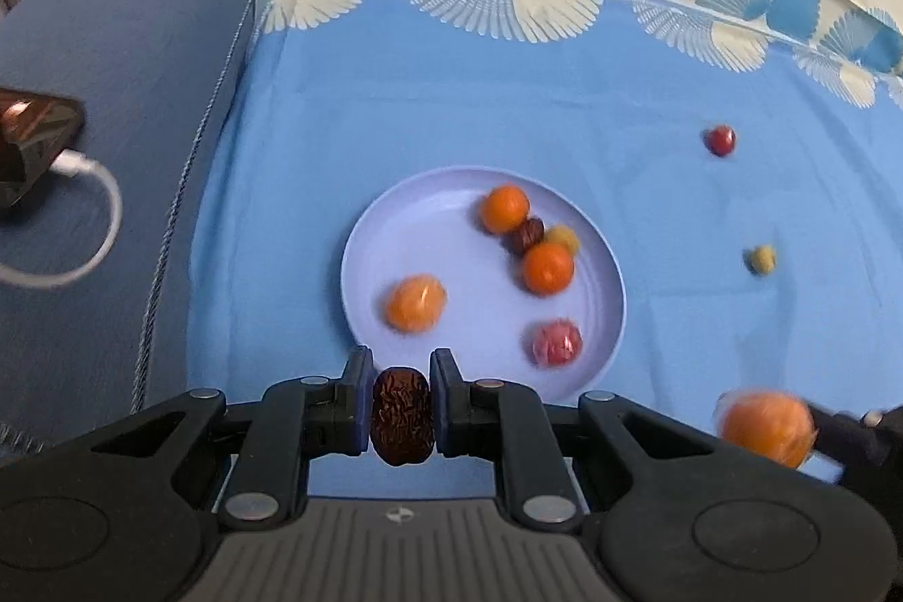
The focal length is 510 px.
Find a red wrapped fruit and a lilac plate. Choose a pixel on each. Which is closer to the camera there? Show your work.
Red wrapped fruit: at (556, 340), depth ≈ 30.8 cm
Lilac plate: at (418, 225), depth ≈ 37.3 cm
Depths: 30.8 < 37.3
Answer: red wrapped fruit
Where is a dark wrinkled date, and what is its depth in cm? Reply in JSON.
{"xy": [401, 418], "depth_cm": 11.7}
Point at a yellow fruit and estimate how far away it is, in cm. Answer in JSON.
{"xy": [761, 258], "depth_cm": 36.6}
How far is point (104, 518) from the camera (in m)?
0.05
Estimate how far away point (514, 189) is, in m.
0.37
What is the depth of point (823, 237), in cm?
39.8
